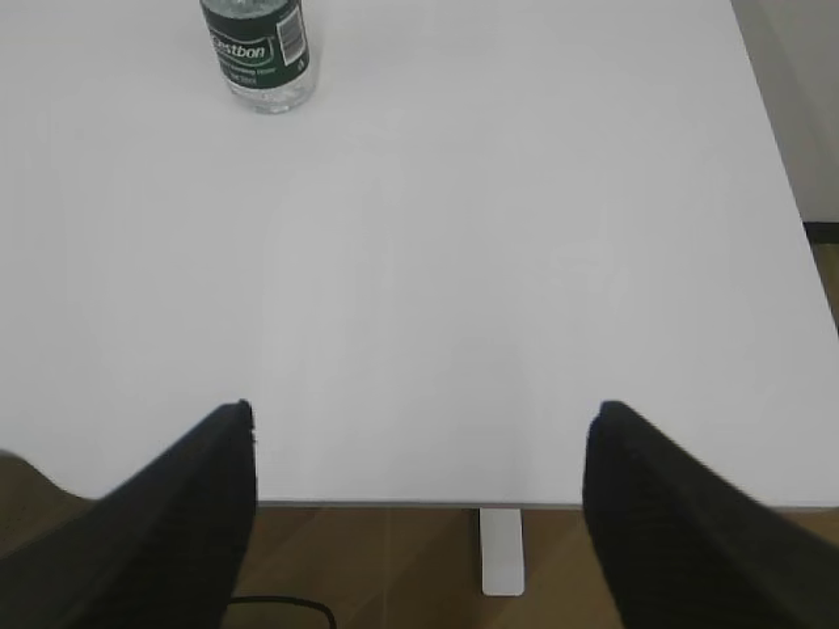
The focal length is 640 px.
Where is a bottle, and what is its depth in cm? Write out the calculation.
Position in the image: (260, 42)
Endpoints: (219, 60), (306, 43)
Size in the image = √((306 − 219)² + (60 − 43)²) = 89 px
Actual size ≈ 6.0 cm
Distance from the camera = focal length × actual size / size in the image = 640 × 6.0 / 89 = 43.1 cm
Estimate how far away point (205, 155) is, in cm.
45.6
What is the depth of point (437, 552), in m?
1.036
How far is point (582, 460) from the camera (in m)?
0.363
